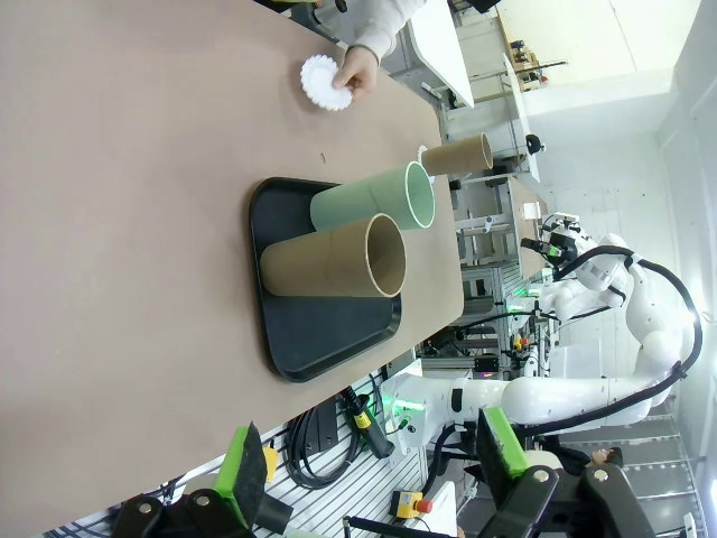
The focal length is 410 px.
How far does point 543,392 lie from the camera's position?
0.77 metres

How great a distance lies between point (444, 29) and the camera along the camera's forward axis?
4.518ft

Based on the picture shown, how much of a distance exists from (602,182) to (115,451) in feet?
18.42

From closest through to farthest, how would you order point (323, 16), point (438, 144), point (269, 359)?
point (269, 359), point (438, 144), point (323, 16)

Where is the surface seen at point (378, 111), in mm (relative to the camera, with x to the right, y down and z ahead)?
(41, -325, 783)

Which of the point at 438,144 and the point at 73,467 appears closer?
the point at 73,467

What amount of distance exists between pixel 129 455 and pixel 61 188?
0.25 metres

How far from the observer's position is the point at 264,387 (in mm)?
465

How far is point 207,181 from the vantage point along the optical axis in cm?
42.4

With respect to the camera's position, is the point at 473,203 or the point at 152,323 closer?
the point at 152,323

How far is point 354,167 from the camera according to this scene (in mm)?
686

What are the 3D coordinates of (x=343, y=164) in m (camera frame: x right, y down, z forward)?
(-0.024, -0.177, 0.656)

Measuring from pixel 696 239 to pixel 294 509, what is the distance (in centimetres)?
432.1

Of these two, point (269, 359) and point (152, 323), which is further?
point (269, 359)

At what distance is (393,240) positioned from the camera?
0.45m

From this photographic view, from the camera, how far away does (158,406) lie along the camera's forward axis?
345mm

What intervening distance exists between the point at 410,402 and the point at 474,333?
189.3 cm

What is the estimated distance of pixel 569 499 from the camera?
0.283 ft

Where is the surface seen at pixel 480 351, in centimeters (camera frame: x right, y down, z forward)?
(85.0, 55.7, 270.0)

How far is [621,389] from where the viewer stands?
71.4 cm

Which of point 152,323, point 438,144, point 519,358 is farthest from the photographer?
point 519,358

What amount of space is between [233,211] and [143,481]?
0.31 m

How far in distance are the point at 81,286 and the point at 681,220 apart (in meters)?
4.96
